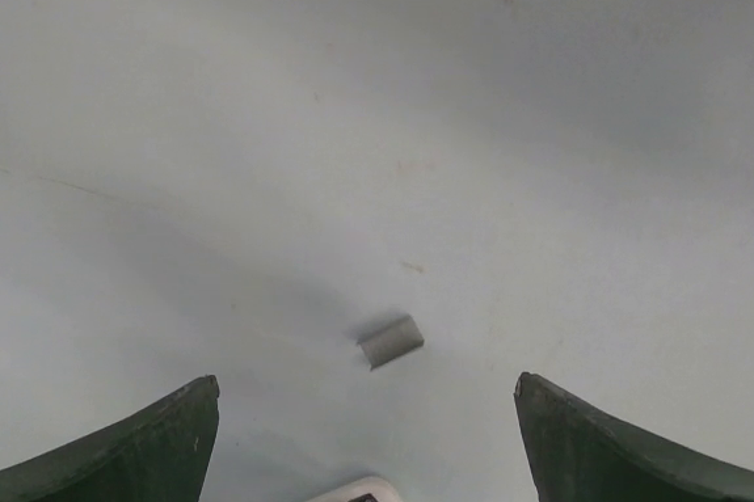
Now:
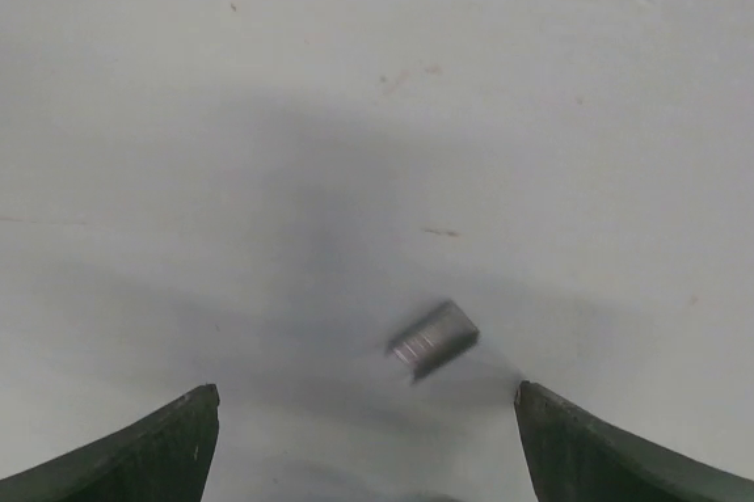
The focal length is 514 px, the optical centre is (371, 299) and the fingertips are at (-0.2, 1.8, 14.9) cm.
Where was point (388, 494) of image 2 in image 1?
[328, 465]
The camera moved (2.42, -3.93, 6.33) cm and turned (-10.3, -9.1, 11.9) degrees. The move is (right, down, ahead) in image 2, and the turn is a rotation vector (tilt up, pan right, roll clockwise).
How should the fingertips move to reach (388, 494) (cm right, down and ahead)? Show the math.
In image 1: (328, 465)
Lens distortion: small
With the camera's turn undone = (328, 465) rotated by (10.3, 9.1, -11.9) degrees = (434, 365)
Shift in y = 365 - 494 = -129 px
Pixels from centre = 365 - 299 = 66 px
Depth = (focal length * move down - pixels from centre * move ahead) / shift = (514 * (-3.93) - 66 * 6.33) / (-129) = (-2020.02 - 417.78) / (-129) = -2437.8 / (-129) = 18.9 cm
Right of the camera = (x - centre x) * depth / focal length = (388 - 371) * 18.9 / 514 = 0.6 cm
Down from the camera = (y - centre y) * depth / focal length = (494 - 299) * 18.9 / 514 = 7.2 cm
From the fingertips = (right, down, depth) - fingertips = (0.6, 7.2, 18.9) - (-0.2, 1.8, 14.9) = (0.8, 5.4, 4.0) cm
Between the fingers? no
